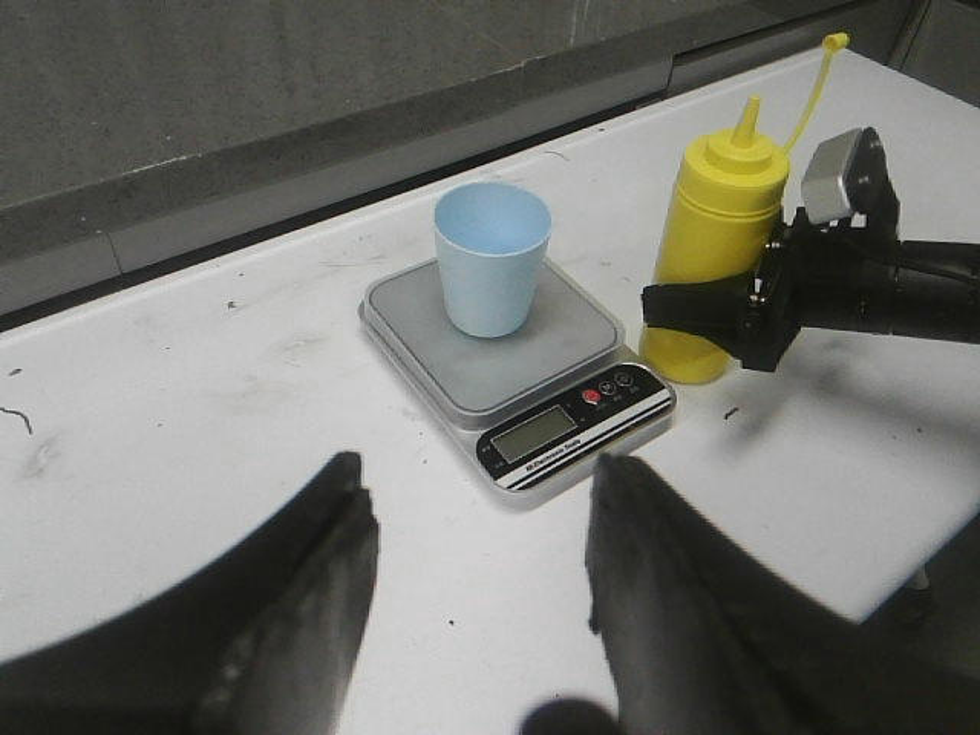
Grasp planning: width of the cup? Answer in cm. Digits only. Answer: 6.3
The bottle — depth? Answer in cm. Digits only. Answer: 42.3
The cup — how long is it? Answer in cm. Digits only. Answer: 10.0
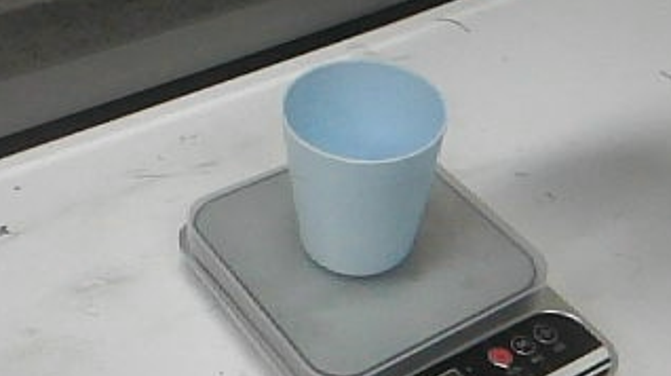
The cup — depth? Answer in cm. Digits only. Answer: 49.9
